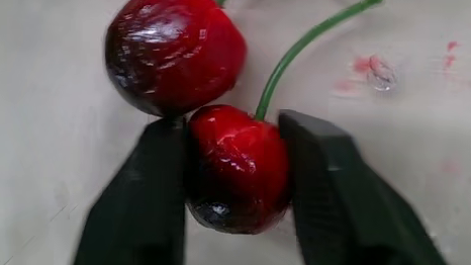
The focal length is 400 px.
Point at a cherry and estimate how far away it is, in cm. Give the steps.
Location: (175, 50)
Edges: (118, 91), (222, 12)
Size in the image = √((222 − 118)² + (91 − 12)²) = 131 px
True size ≈ 2.9 cm
Distance = focal length × true size ÷ size in the image = 400 × 2.9 ÷ 131 = 8.9 cm
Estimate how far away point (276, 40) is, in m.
0.10
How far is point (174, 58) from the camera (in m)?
0.08
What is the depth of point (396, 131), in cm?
9.9
